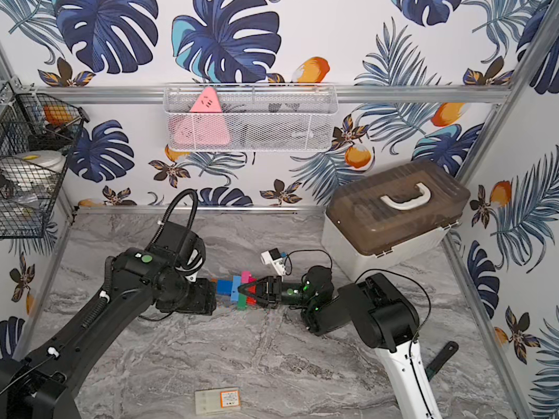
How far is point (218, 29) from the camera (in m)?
0.85
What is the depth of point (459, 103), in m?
1.00
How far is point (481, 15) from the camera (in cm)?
83.2
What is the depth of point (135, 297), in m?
0.54
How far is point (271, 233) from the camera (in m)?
1.19
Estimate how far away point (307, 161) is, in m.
1.14
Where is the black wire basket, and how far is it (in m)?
(6, 181), 0.852 m
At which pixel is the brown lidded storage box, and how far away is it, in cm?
(418, 200), 96.7 cm
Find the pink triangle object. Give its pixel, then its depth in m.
(205, 124), 0.919 m
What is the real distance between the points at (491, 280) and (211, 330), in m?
0.76
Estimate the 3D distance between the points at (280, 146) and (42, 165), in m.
0.53
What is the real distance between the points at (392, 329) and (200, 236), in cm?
65.0
